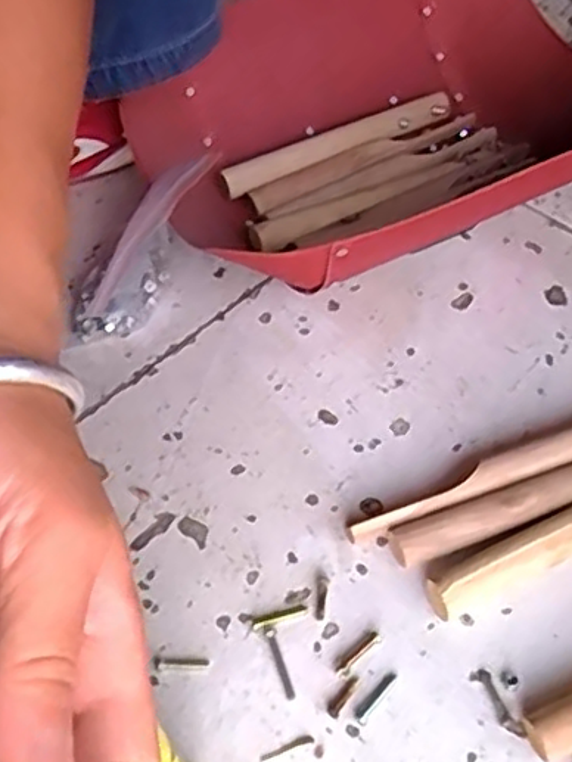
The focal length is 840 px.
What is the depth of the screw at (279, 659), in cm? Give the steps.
Endpoints: (268, 628), (292, 700)
Actual size ≈ 3.5 cm
Size in the image = √((292 - 268)² + (700 - 628)²) = 76 px
Depth = focal length × actual size / size in the image = 840 × 3.5 / 76 = 38.7 cm
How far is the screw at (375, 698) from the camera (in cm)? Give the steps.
Endpoints: (392, 672), (356, 721)
Actual size ≈ 2.7 cm
Size in the image = √((392 - 356)² + (721 - 672)²) = 61 px
Depth = focal length × actual size / size in the image = 840 × 2.7 / 61 = 37.2 cm
